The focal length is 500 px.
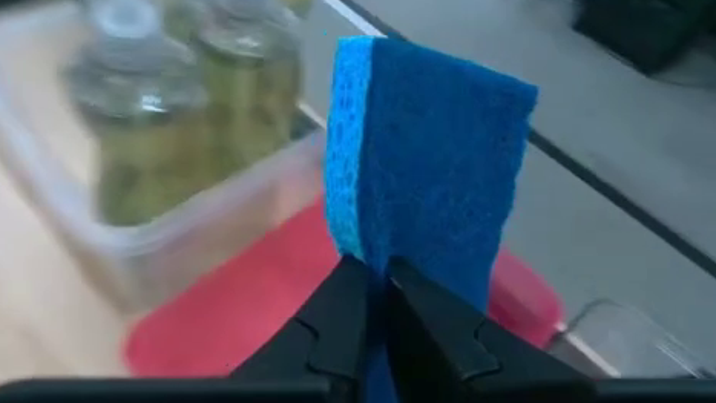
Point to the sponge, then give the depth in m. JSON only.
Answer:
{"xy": [433, 164], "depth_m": 0.112}

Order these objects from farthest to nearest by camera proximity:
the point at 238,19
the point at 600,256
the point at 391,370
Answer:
the point at 600,256
the point at 238,19
the point at 391,370

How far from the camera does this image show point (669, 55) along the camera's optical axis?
2.361 meters

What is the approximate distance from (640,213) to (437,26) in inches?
45.71

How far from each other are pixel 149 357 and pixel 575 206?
1713 mm

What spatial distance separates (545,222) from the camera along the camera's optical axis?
1710mm

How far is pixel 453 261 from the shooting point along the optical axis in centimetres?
12.1

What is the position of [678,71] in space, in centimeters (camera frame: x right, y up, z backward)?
(155.9, 63.7, -248.3)

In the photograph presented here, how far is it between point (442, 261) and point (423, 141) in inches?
1.15

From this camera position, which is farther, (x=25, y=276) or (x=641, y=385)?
(x=25, y=276)

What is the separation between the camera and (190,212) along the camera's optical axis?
26.8cm

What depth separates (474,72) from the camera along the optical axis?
11.4cm

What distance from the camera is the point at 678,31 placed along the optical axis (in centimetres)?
225.3

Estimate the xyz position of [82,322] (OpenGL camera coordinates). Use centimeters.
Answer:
(-20.1, -8.8, -35.2)

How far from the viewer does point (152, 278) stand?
0.334 m

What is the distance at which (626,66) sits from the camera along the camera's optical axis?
7.913ft

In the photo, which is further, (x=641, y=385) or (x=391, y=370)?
(x=391, y=370)

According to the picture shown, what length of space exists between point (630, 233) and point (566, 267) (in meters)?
0.336
